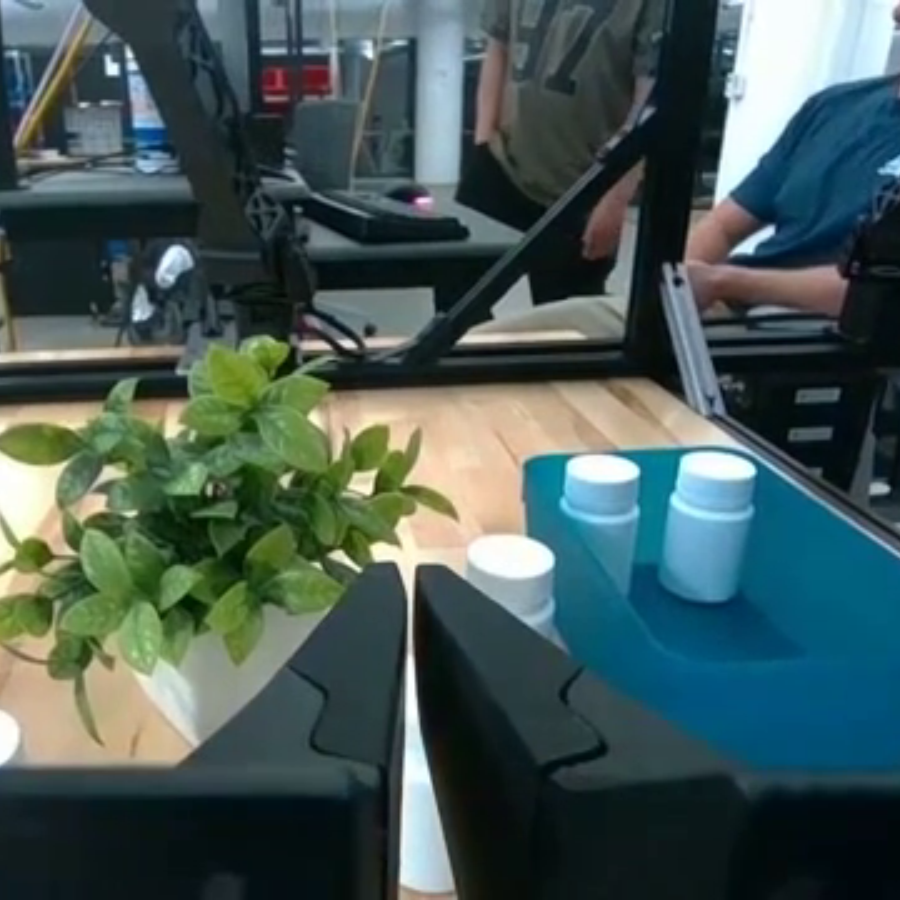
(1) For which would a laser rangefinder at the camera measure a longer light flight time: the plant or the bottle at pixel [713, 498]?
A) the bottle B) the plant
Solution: A) the bottle
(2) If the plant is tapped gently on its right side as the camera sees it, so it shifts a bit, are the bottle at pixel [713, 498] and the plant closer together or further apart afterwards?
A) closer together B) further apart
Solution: B) further apart
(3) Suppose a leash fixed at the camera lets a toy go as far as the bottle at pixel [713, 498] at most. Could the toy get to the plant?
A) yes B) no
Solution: A) yes
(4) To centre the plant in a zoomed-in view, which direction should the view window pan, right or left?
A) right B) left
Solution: B) left
